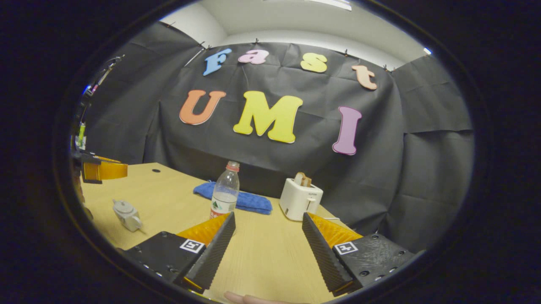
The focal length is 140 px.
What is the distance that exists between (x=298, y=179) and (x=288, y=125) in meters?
0.334

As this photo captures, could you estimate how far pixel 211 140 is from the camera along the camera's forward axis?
752mm

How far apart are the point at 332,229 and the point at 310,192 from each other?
0.411 m

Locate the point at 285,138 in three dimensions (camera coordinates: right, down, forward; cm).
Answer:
(7.4, -10.2, 72.2)

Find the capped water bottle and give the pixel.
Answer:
[225,190]

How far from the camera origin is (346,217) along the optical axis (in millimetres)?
634

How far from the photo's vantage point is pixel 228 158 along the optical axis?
2.412 ft

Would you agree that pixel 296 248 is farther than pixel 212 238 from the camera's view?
Yes

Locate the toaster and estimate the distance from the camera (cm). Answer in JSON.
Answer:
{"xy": [300, 198], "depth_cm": 49.1}

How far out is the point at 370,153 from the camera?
62.4 centimetres

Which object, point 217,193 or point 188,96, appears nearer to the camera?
point 217,193

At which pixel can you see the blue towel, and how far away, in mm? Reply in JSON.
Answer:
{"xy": [249, 200], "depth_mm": 562}

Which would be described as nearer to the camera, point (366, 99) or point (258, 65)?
point (366, 99)

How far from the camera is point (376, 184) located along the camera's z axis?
59.0 cm

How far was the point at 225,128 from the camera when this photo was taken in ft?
2.498

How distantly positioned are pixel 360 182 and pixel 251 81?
99.7 centimetres

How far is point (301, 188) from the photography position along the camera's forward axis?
505mm

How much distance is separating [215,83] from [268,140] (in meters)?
0.680

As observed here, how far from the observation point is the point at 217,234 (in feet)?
0.289

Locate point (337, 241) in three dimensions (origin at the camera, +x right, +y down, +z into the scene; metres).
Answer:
(0.051, 0.077, 0.075)
